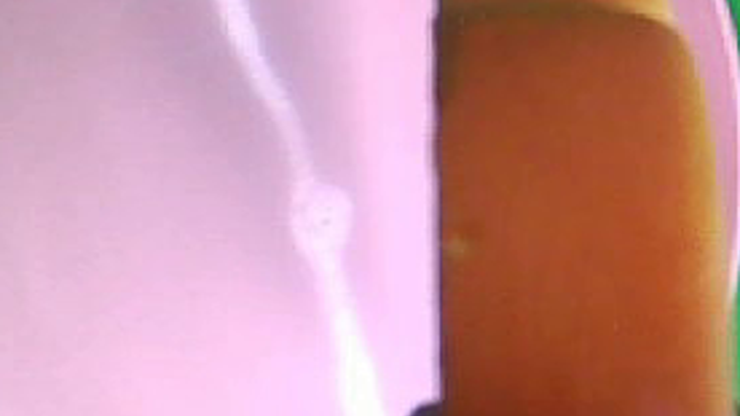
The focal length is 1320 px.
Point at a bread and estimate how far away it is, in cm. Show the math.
Position in the image: (585, 342)
Edges: (442, 370), (729, 366)
Apparent span = √((729 − 442)² + (370 − 366)²) = 287 px
Actual span ≈ 1.8 cm
Distance = focal length × actual span ÷ apparent span = 1320 × 1.8 ÷ 287 = 8.3 cm
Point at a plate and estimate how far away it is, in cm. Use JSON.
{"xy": [108, 258], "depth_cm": 25.4}
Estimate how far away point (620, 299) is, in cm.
8.1
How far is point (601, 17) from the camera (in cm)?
8.9
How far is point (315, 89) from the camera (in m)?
0.277
